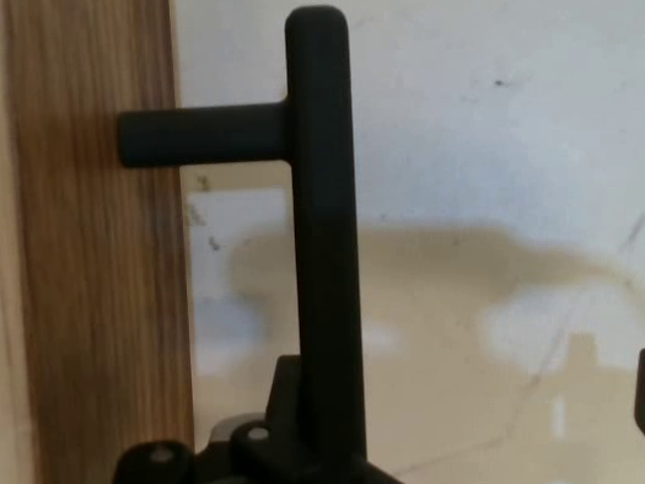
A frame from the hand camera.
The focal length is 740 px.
Question: The surface at 310,289 is how far from the camera? No need to be exact.
Answer: 6in from the camera.

Question: Is the handle located at 323,197 or is the surface at 262,177 the farther one from the camera?
Answer: It would be the surface at 262,177.

Question: depth from camera for the surface at 543,426
No need to be exact.
Answer: About 9in.

Question: Tell me if the surface at 235,370 is nearer to the camera than 7in. True or false?
Answer: False.

Question: Looking at this photo, what's the depth of the surface at 484,439? No need to be exact.
Answer: Roughly 9in.

Question: What distance separates the surface at 521,213 from the camera? No need to be exact.
Answer: Estimated at 9in.

